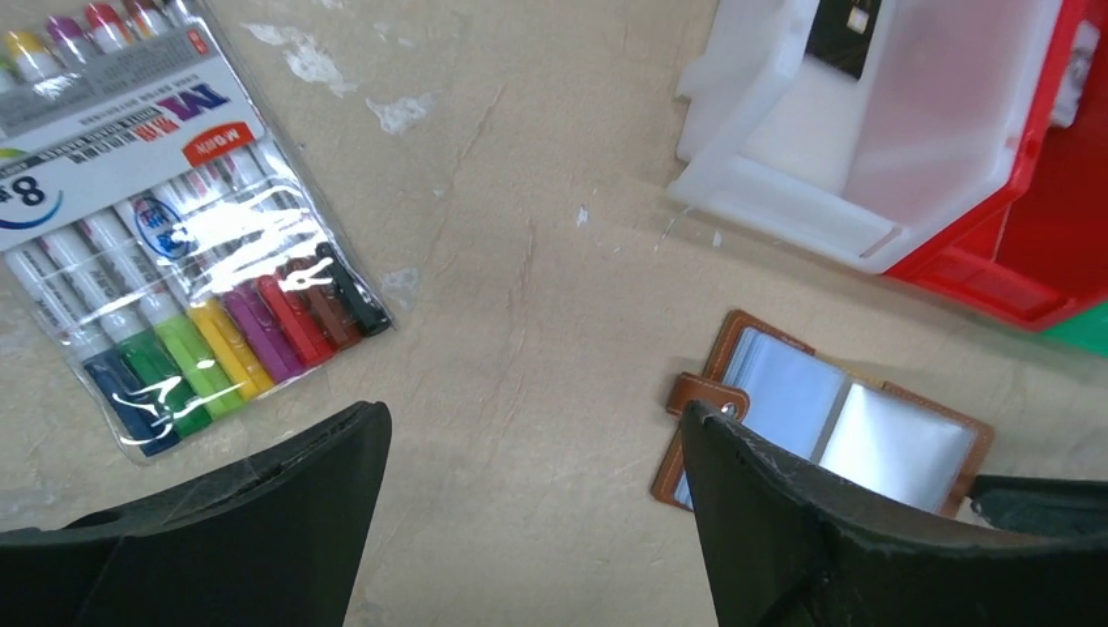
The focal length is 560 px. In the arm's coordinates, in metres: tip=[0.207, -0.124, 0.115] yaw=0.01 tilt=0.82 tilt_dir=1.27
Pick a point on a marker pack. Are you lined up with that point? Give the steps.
Marker pack: at (178, 261)
Where the gripper would land if it went straight down: (469, 362)
Error right in the image ≈ -0.105 m
Error up in the image ≈ 0.040 m
Image right, in the arm's axes = (cos(yaw), sin(yaw)) = (cos(0.01), sin(0.01)) = (1.000, 0.010)
Image up, in the arm's axes = (-sin(yaw), cos(yaw)) = (-0.010, 1.000)
Move = error right · image right + error up · image up = -0.105 · (1.000, 0.010) + 0.040 · (-0.010, 1.000) = (-0.105, 0.039) m
New position = tip + move = (0.207, -0.124) + (-0.105, 0.039) = (0.102, -0.085) m
Length of the move = √((-0.105)² + 0.039²) = 0.112 m
Lined up (within 0.02 m)? 0.112 ≥ 0.02, so no
